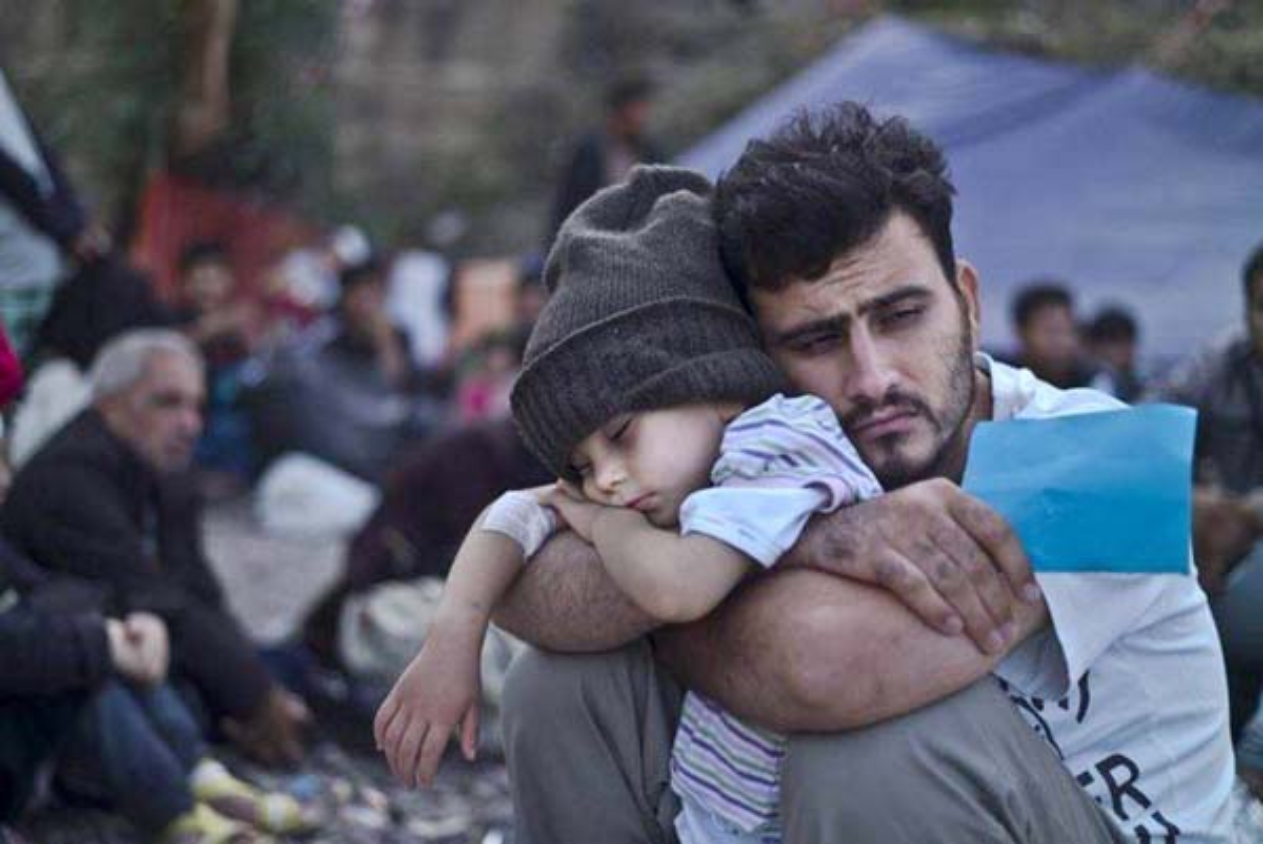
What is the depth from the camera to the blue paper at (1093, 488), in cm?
245.7
